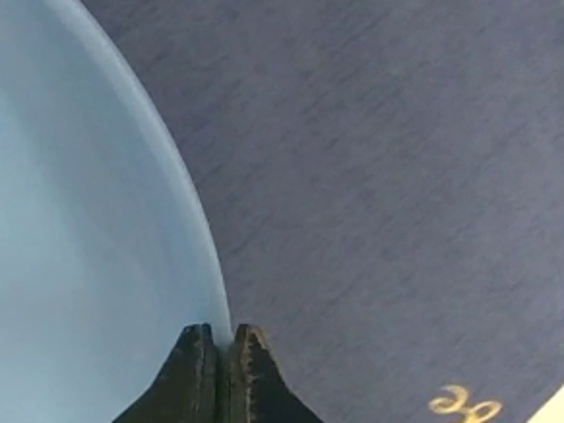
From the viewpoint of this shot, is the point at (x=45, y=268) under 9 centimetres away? no
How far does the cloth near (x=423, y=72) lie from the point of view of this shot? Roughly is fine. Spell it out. twenty-seven centimetres
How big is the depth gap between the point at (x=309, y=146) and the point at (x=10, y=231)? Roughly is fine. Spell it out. ten centimetres
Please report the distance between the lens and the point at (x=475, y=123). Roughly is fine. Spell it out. twenty-nine centimetres
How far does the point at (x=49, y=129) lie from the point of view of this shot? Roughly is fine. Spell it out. fifteen centimetres
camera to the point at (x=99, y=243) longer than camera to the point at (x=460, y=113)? no
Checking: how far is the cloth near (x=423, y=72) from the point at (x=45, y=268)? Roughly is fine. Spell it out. sixteen centimetres
